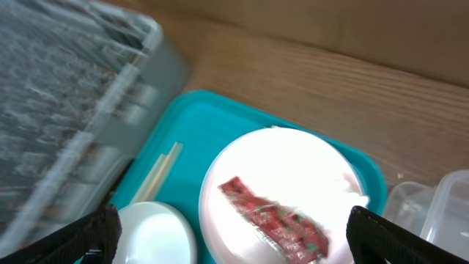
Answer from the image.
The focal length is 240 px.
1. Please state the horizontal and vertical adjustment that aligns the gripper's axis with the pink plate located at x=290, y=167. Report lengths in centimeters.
7.2 centimeters right, 9.4 centimeters down.
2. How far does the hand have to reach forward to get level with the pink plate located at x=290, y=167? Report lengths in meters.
About 0.180 meters.
